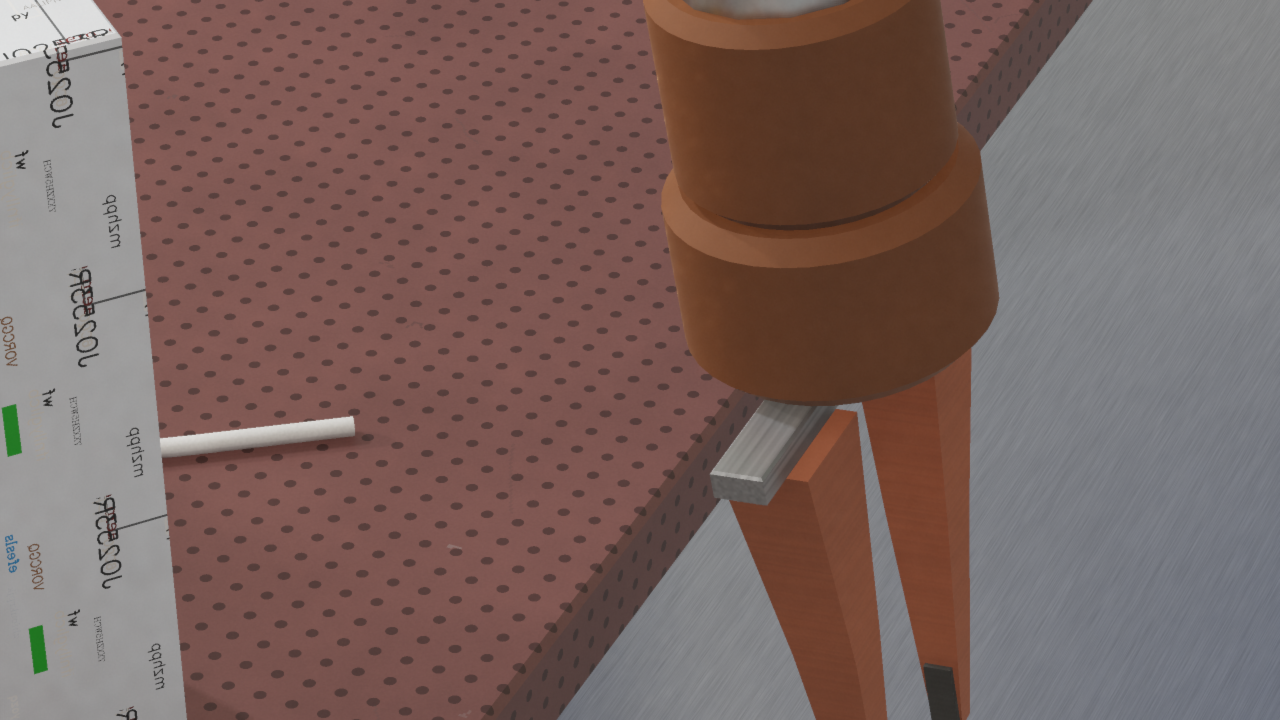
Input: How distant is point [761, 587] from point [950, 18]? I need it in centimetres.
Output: Around 104.7 cm.
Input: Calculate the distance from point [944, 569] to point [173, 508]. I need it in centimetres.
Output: Around 29.4 cm.
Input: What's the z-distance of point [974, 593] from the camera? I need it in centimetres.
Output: Around 224.3 cm.
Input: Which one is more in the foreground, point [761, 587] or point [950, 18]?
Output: Point [950, 18].
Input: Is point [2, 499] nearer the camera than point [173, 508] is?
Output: Yes.
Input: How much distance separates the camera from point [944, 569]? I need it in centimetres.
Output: Around 79.4 cm.
